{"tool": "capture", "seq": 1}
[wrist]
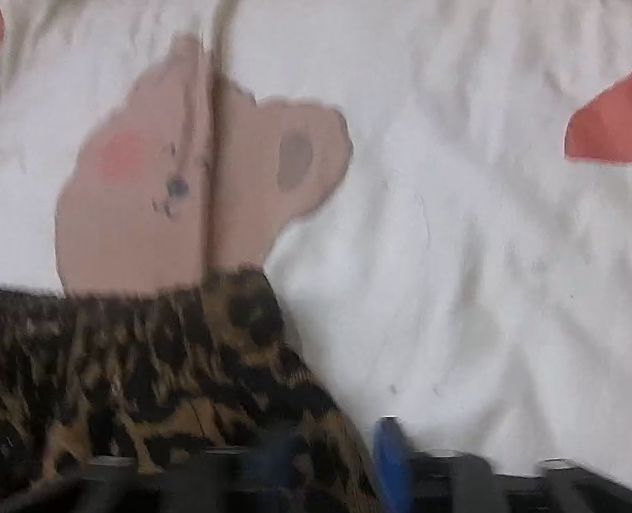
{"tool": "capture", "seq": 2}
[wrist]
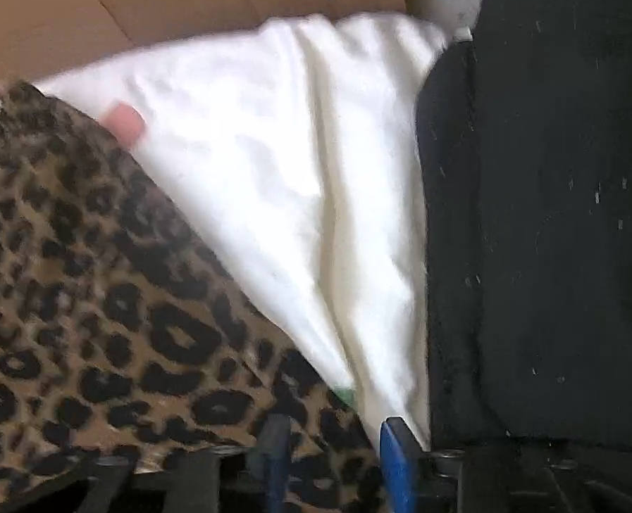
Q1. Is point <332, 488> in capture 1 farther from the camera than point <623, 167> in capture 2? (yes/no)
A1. no

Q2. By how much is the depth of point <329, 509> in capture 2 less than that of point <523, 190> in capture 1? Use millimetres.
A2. 36 mm

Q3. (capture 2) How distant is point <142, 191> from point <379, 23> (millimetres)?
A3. ~173 mm

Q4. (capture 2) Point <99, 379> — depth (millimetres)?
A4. ~217 mm

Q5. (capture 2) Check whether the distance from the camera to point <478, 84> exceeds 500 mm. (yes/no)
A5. no

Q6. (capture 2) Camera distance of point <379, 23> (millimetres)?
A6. ~301 mm

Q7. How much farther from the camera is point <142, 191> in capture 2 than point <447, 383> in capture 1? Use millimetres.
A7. 93 mm

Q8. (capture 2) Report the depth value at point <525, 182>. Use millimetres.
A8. ~200 mm

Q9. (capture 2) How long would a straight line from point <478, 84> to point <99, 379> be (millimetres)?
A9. ~223 mm

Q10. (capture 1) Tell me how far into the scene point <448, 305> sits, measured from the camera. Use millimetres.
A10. ~187 mm

